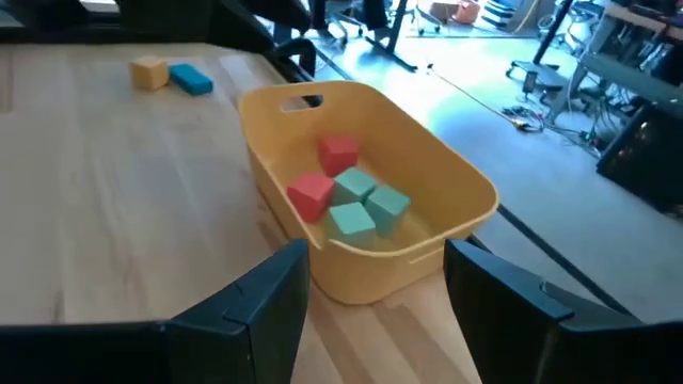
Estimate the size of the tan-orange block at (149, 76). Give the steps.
Actual size ~ 3.9 cm
Opposite edges: (147, 57), (152, 90)
Size in pixels = sqrt((152 - 147)**2 + (90 - 57)**2) = 33 px
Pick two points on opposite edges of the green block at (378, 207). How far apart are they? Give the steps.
Actual size ~ 3.2 cm
Opposite edges: (367, 200), (400, 220)
Size in pixels = sqrt((400 - 367)**2 + (220 - 200)**2) = 39 px
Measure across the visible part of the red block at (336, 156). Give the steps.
Actual size ~ 3.9 cm
Opposite edges: (319, 156), (358, 156)
Size in pixels = 358 - 319 = 39 px
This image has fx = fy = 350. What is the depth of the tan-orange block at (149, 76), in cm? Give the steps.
Distance = focal length * actual size / size in pixels = 350 * 3.9 / 33 = 41.4 cm
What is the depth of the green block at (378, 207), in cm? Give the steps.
Distance = focal length * actual size / size in pixels = 350 * 3.2 / 39 = 28.7 cm
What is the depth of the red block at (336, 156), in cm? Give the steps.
Distance = focal length * actual size / size in pixels = 350 * 3.9 / 39 = 35.0 cm
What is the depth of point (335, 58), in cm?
289.7
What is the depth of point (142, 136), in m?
0.357
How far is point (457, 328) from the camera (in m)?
0.259
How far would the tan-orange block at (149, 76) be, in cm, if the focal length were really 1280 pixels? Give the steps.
Distance = focal length * actual size / size in pixels = 1280 * 3.9 / 33 = 151.3 cm
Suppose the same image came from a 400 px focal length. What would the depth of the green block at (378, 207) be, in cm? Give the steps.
Distance = focal length * actual size / size in pixels = 400 * 3.2 / 39 = 32.8 cm
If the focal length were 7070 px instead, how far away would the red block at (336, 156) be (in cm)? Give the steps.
Distance = focal length * actual size / size in pixels = 7070 * 3.9 / 39 = 707.0 cm
